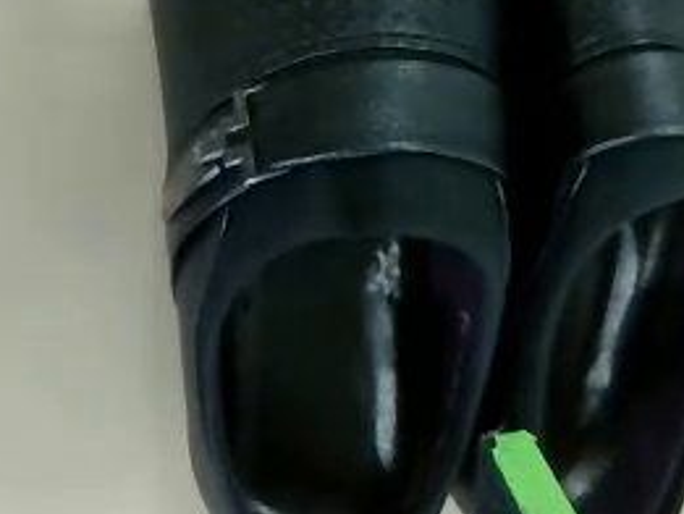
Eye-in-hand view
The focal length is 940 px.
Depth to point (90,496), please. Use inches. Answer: That's 12.2 inches.
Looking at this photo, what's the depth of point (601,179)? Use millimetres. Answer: Maybe 210 millimetres.
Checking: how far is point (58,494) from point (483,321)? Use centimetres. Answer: Close to 17.3 centimetres.
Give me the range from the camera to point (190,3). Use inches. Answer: Approximately 8.9 inches.
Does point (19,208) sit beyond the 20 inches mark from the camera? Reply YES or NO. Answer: NO.
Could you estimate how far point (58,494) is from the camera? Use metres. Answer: About 0.307 metres.
